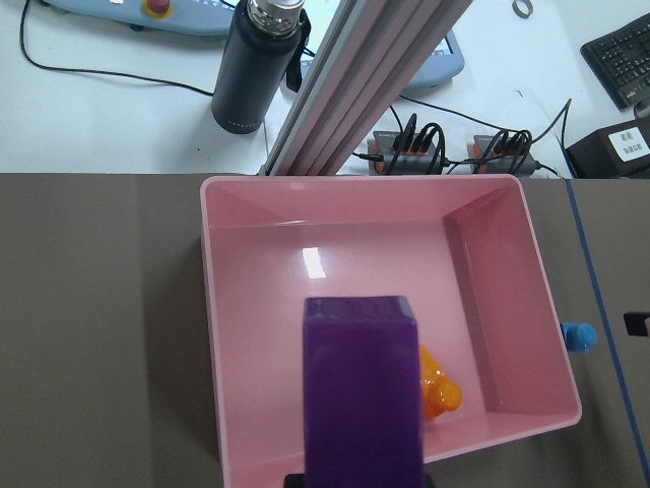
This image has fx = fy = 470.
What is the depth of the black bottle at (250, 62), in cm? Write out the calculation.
Actual size ≈ 6.8 cm
Opposite edges: (223, 55), (284, 71)
Size in the image = √((284 − 223)² + (71 − 55)²) = 63 px
Distance = focal length × actual size / size in the image = 470 × 6.8 / 63 = 50.7 cm
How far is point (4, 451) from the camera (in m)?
0.367
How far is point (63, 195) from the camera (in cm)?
43.7
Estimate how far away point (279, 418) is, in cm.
43.7
